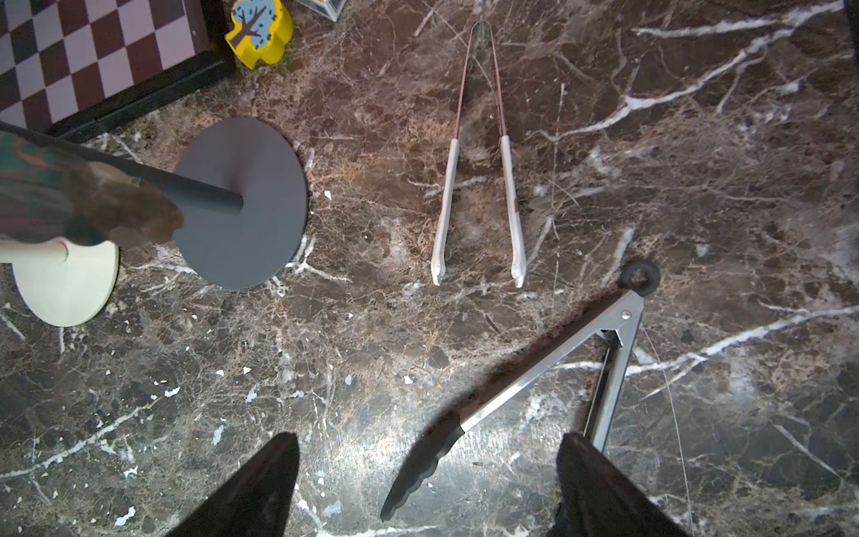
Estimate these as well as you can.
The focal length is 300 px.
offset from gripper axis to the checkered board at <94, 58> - 0.29 m to the left, then 0.13 m up
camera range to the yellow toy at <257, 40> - 0.25 m
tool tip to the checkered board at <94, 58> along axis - 0.25 m
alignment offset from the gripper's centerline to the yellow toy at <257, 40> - 0.14 m to the left, then 0.14 m up
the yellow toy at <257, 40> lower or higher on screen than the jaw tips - higher
